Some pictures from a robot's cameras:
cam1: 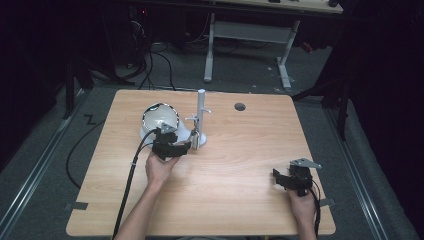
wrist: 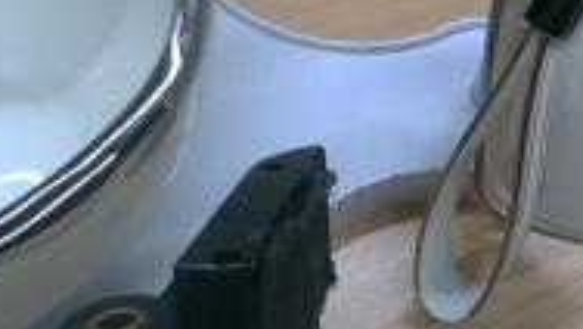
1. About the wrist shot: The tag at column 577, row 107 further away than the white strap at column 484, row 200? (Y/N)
N.
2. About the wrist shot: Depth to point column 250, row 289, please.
7.3 centimetres.
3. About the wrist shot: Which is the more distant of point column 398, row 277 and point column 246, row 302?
Point column 398, row 277.
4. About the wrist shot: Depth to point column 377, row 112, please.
18.1 centimetres.
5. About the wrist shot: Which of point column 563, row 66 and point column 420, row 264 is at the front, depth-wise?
Point column 563, row 66.
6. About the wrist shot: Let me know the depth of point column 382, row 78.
18.8 centimetres.
